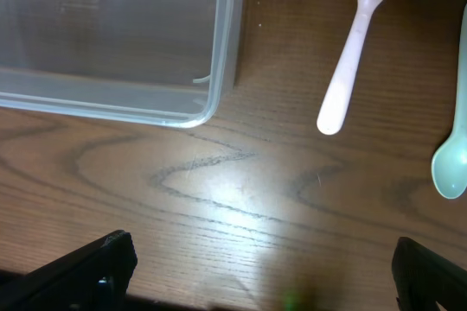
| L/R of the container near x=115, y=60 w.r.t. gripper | left |
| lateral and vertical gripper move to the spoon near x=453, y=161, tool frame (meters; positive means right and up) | (0.163, -0.031) |
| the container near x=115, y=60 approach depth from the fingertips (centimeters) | 19.3 |
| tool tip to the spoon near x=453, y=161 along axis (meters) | 0.140 |
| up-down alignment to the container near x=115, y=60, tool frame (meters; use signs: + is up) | 0.044 |
